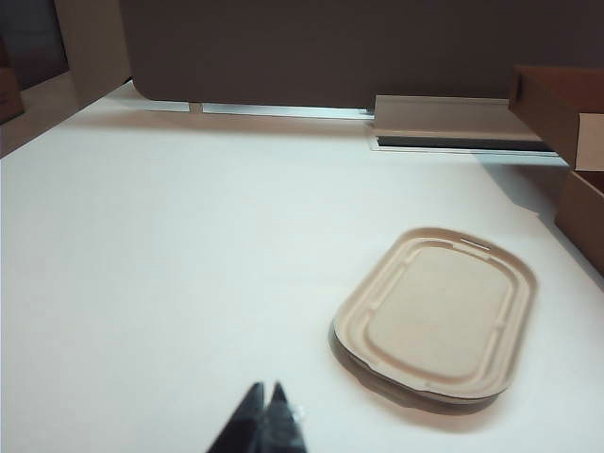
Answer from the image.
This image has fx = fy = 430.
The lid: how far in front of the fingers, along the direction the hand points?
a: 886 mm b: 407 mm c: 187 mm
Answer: c
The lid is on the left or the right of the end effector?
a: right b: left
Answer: a
